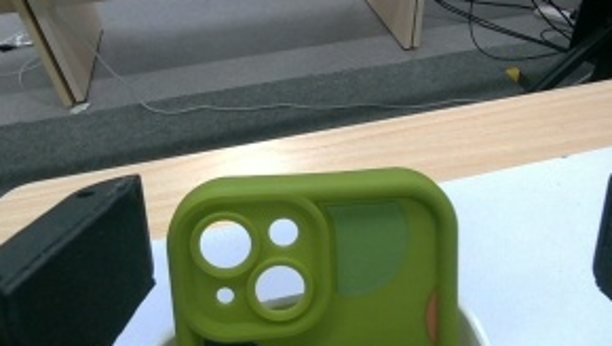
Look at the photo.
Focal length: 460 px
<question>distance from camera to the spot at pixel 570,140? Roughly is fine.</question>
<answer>35 cm</answer>
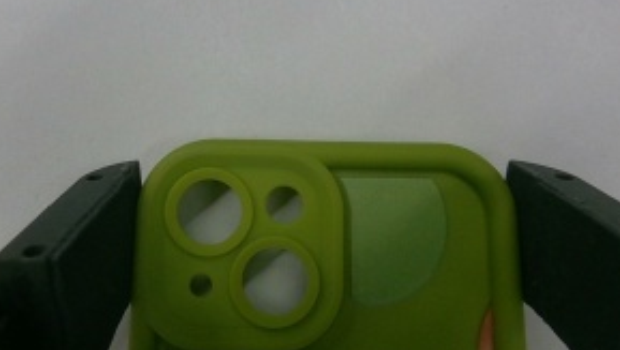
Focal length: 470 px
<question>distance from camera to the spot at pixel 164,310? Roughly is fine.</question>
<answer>8 cm</answer>
